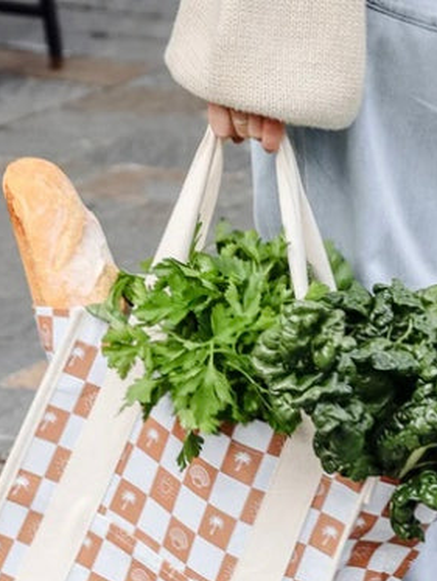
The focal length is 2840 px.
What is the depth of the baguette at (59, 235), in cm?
436.3
